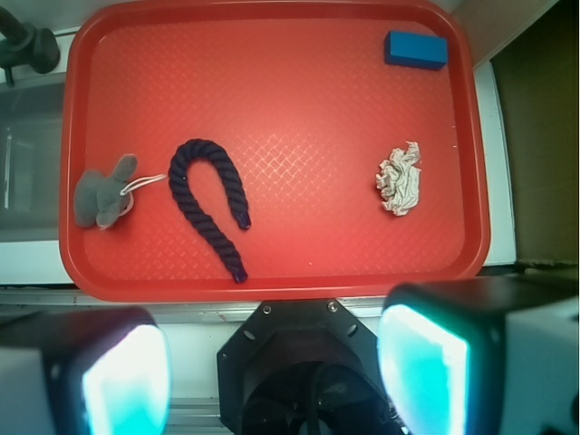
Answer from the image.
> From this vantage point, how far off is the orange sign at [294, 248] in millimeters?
no orange sign in this image
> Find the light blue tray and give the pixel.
not in frame
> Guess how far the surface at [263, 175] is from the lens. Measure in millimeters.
287
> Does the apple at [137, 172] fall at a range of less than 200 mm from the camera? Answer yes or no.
apple not found
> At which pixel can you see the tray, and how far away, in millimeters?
[271, 280], 279 mm
